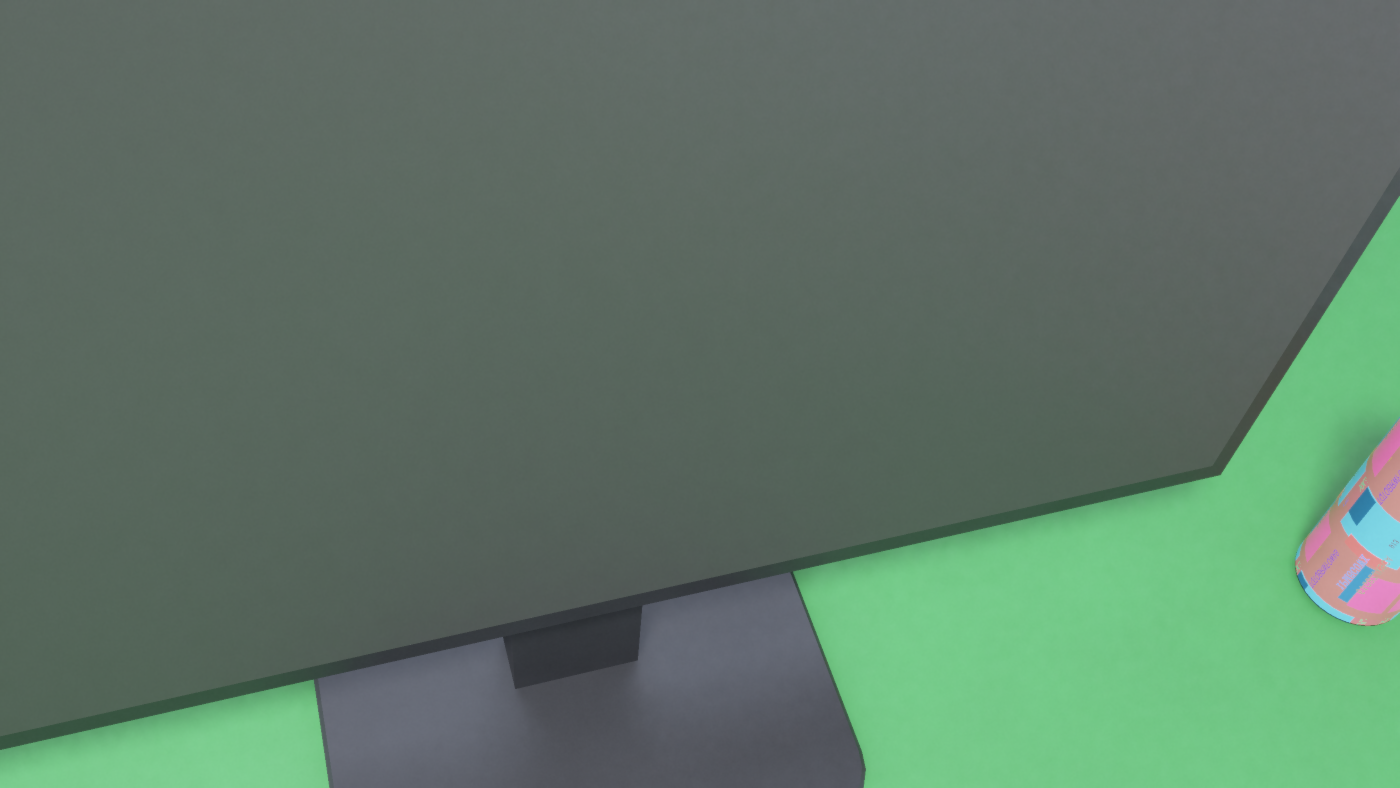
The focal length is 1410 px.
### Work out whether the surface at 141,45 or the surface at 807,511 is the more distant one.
surface at 807,511

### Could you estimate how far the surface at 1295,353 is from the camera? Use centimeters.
55.7

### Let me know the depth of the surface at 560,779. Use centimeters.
58.5

